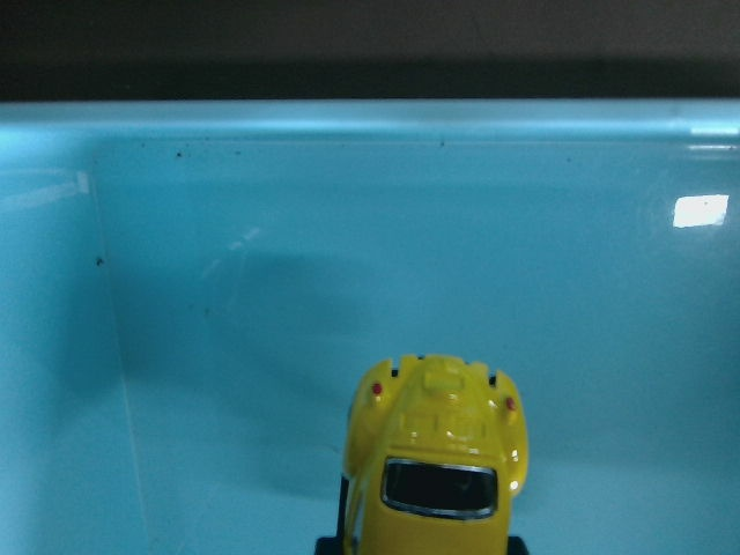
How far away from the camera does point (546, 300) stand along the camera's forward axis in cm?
20.2

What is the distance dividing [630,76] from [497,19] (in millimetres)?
49

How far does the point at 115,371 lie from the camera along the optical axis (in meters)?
0.226

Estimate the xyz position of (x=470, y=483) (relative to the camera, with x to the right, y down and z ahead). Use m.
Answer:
(0.022, 0.047, 0.120)

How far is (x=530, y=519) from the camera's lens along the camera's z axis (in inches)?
8.94

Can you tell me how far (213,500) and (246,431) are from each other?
1.57 inches

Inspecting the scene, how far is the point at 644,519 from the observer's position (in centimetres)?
22.2

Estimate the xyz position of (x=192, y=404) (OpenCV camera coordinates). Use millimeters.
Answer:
(-77, 55, 230)

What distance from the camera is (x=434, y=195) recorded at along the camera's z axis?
7.68 inches

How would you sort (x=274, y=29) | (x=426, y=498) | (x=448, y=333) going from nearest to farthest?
(x=426, y=498) < (x=274, y=29) < (x=448, y=333)

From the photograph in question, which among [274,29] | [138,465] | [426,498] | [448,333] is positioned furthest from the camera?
[138,465]

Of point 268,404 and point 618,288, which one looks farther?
point 268,404

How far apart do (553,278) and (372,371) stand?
0.308ft

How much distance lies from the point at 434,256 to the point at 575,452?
100 millimetres

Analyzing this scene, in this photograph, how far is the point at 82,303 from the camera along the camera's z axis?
0.692 feet

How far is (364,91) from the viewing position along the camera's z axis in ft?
0.620

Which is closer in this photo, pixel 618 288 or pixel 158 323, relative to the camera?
pixel 618 288

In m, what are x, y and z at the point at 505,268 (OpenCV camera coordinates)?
(0.050, -0.003, 0.200)

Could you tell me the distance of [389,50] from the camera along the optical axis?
0.608 ft

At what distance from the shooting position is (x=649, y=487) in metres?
0.218

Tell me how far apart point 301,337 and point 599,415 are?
12.3 cm

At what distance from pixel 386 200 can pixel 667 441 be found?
0.147 m
